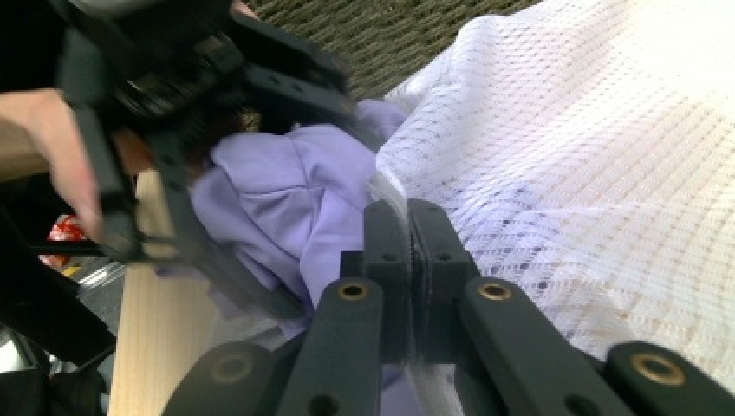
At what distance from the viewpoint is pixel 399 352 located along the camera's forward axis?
0.262 ft

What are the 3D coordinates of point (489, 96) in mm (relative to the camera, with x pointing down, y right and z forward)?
(-54, 59, 181)

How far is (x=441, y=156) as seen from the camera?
161 mm

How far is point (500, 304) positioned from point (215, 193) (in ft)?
0.38

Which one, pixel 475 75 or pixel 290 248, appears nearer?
pixel 290 248

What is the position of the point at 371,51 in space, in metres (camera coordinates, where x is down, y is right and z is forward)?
(-0.117, 0.004, 0.281)

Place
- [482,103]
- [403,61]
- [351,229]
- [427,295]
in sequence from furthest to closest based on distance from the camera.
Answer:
[403,61] > [482,103] > [351,229] > [427,295]

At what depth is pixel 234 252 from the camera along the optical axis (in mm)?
144

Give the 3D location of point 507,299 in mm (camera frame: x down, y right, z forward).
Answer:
(17, 25, 68)

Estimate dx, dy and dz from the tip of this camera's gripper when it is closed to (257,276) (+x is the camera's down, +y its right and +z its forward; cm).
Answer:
(2.0, -5.1, 3.1)

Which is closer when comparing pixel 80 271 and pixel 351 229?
pixel 351 229

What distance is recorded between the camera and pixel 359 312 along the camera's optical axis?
0.06 metres

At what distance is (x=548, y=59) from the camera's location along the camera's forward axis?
0.19 meters

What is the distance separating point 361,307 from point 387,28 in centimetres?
25.8

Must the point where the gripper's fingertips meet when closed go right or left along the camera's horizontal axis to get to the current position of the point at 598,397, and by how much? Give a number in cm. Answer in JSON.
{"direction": "right", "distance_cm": 2.0}

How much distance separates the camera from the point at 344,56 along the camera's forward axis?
277mm

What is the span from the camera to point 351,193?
148mm

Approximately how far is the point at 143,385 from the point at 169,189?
0.478 ft

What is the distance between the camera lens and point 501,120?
17.8 cm

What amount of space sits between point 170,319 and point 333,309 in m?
0.22

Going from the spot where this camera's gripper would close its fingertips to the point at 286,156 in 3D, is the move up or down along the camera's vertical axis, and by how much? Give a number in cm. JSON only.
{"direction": "up", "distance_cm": 2.7}

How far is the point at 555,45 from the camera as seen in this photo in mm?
192

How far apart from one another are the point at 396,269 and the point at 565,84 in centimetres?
16.2

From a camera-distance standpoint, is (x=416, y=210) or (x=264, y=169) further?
(x=264, y=169)

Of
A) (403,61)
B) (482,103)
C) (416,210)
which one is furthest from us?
(403,61)

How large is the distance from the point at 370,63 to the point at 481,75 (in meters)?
0.12

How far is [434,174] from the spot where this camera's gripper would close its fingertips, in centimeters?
5.0
